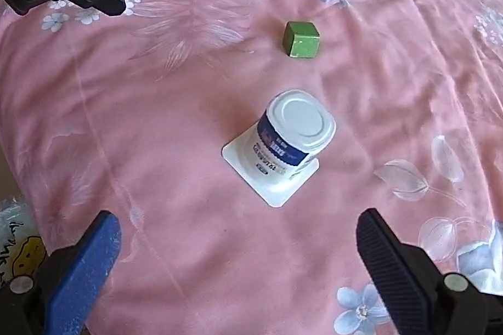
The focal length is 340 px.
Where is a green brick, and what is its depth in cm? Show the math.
Location: (300, 36)
Opposite edges: (283, 38), (319, 40)
Span in the image = √((319 − 283)² + (40 − 38)²) = 36 px
Real span ≈ 3.8 cm
Depth = focal length × real span / span in the image = 340 × 3.8 / 36 = 35.9 cm
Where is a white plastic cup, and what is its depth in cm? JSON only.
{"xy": [297, 128], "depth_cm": 21.2}
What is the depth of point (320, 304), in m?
0.200
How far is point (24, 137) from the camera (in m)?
0.259
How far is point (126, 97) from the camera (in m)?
0.266
